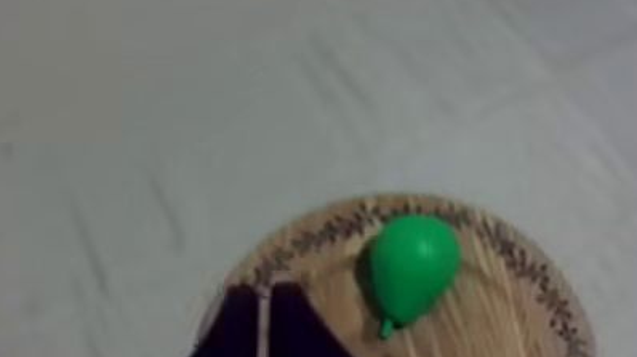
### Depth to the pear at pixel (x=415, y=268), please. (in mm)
490

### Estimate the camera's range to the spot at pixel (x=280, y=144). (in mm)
621

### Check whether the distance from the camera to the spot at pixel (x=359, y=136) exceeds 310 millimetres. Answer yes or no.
Yes.

